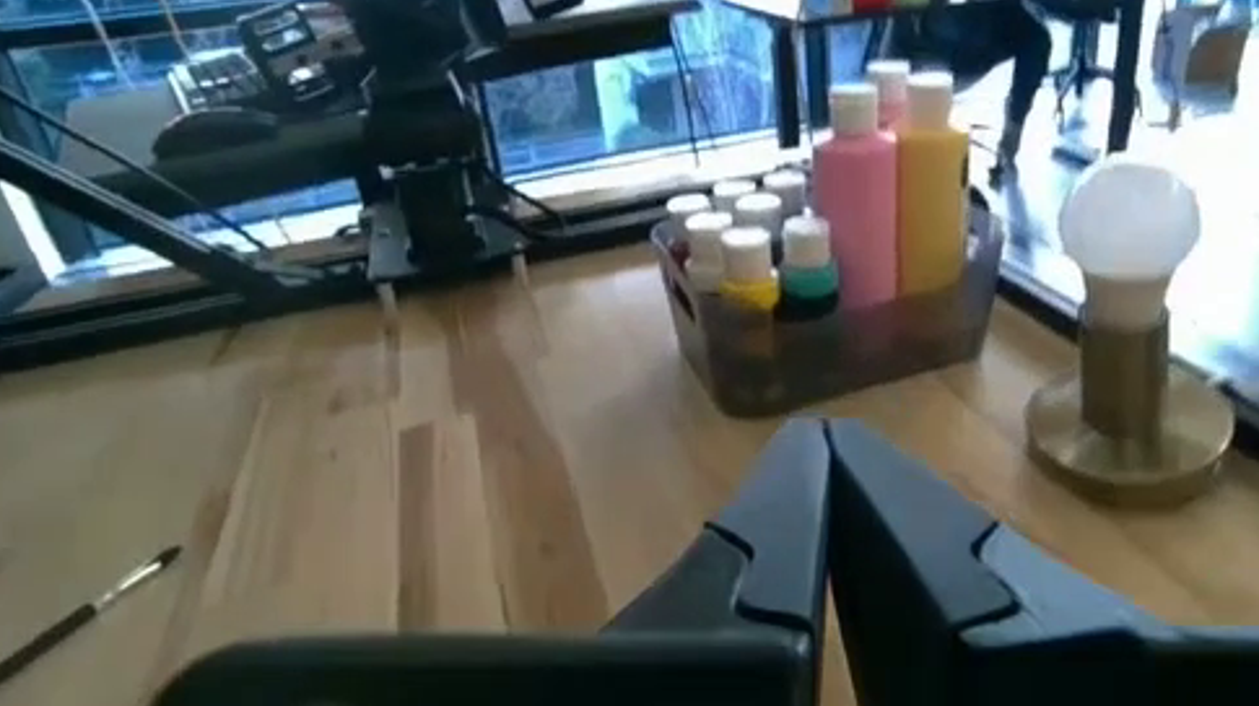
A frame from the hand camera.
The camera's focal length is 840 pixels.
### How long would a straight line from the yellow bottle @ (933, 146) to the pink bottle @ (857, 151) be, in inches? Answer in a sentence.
My estimate is 1.8 in.

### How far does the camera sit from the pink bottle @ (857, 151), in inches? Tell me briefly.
About 18.6 in.

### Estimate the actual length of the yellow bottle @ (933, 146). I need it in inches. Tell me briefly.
Around 5.0 in, longest side.

